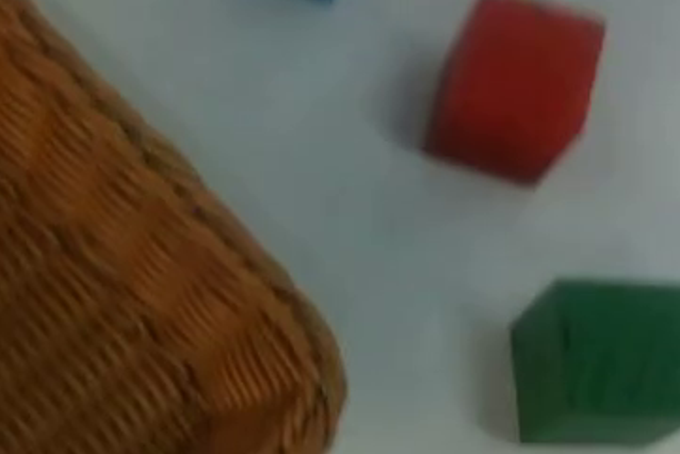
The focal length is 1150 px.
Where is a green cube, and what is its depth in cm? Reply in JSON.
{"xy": [605, 353], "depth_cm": 38.7}
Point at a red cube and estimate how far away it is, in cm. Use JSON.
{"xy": [513, 102], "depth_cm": 41.8}
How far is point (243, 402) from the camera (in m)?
0.379
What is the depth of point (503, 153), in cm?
44.1
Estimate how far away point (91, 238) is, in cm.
40.6
